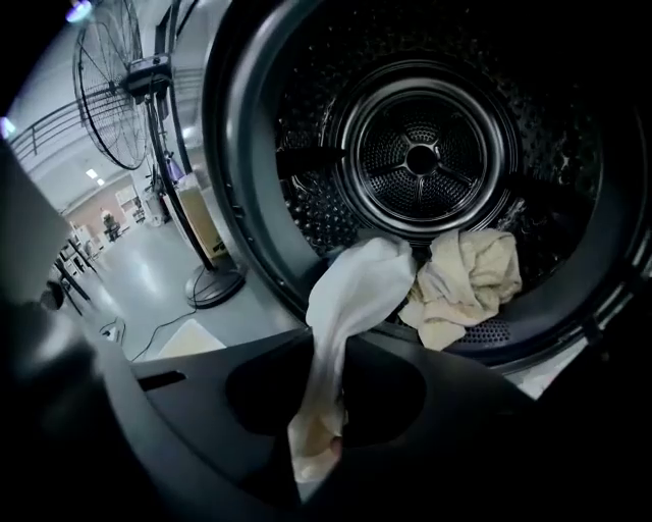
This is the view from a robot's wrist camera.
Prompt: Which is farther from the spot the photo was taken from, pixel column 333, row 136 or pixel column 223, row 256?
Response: pixel column 223, row 256

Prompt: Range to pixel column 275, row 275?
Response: 20.0 cm

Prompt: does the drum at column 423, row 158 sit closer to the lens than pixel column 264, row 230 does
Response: nope

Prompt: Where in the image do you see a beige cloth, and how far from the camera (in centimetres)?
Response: column 465, row 280, 14.7 cm

